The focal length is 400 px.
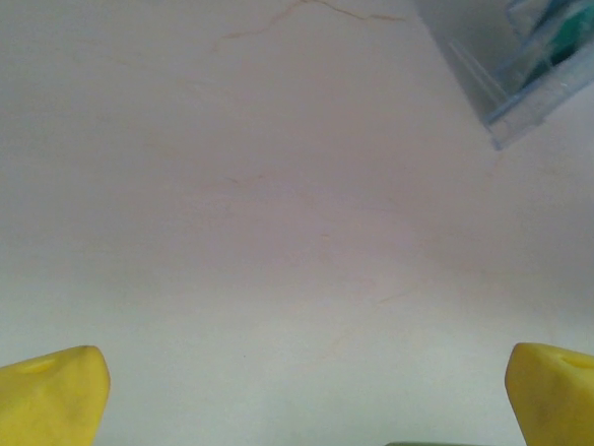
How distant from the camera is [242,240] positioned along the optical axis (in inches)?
7.09

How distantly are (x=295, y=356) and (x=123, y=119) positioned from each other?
0.419ft

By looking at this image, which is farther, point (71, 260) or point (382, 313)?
point (382, 313)

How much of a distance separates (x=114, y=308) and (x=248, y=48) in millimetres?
135

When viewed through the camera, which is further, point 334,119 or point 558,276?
point 558,276

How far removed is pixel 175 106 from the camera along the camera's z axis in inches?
6.98

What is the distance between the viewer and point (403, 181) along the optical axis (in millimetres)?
222

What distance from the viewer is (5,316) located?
0.14 m

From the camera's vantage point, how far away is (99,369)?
0.09 meters

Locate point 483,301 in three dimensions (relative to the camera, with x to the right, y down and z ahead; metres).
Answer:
(0.109, 0.046, 0.232)

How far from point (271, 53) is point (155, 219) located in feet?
0.34

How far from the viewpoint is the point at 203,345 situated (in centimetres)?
16.6

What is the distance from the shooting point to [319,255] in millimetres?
194

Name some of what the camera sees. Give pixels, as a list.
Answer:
- clear stand [461, 45]

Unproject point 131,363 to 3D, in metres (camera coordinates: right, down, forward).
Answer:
(-0.064, 0.054, 0.155)

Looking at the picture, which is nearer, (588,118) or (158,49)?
(158,49)

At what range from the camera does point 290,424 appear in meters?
0.17
